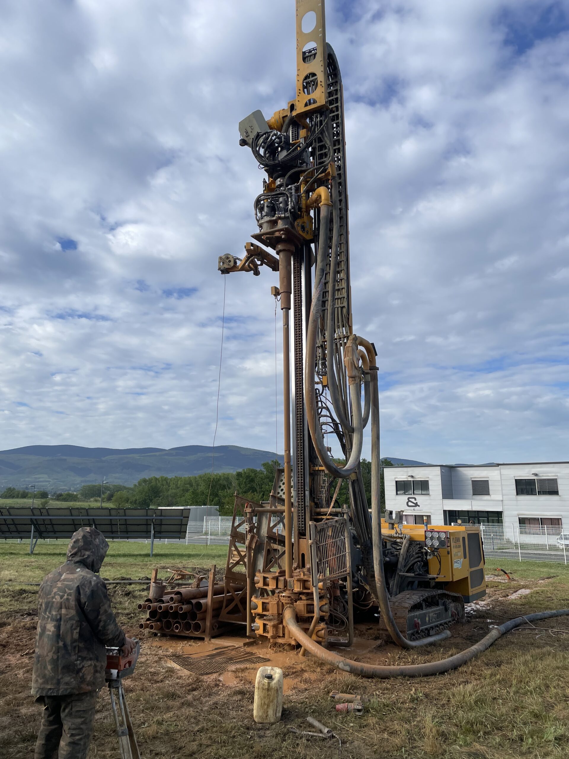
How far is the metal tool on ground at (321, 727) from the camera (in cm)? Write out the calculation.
Edge pixels: (306, 718), (333, 735)
True size ≈ 35.3 cm
Apparent size = √((333 − 306)² + (735 − 718)²) = 32 px
Focal length ≈ 550 px
Depth = focal length × true size ÷ apparent size = 550 × 35.3 ÷ 32 = 606.7 cm
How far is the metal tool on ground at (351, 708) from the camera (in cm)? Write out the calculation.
Edge pixels: (335, 705), (363, 709)
True size ≈ 33.7 cm
Apparent size = √((363 − 335)² + (709 − 705)²) = 28 px
Depth = focal length × true size ÷ apparent size = 550 × 33.7 ÷ 28 = 662.0 cm
